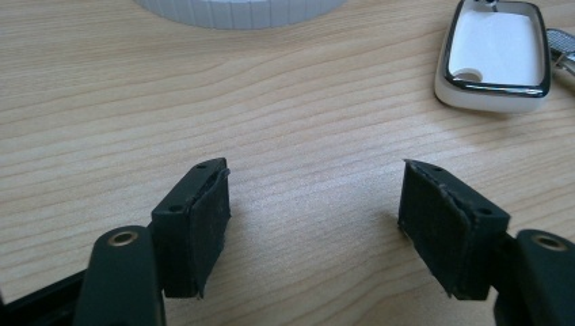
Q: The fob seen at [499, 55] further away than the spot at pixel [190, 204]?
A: Yes
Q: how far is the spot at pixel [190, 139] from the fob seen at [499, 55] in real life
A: 0.141 m
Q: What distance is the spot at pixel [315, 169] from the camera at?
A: 0.117 m
